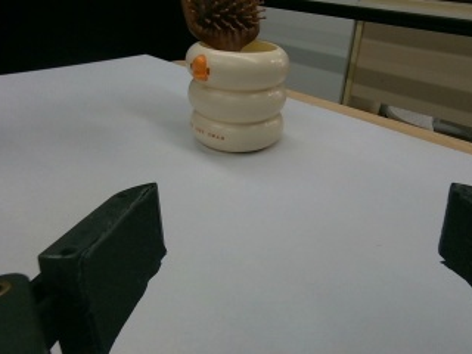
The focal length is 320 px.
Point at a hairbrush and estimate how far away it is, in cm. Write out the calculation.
Location: (221, 19)
Edge pixels: (188, 25), (258, 25)
Size in the image = 258 - 188 = 70 px
Actual size ~ 6.9 cm
Depth = focal length * actual size / size in the image = 320 * 6.9 / 70 = 31.5 cm
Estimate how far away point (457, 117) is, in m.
1.306
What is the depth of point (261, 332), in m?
0.168
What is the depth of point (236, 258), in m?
0.211
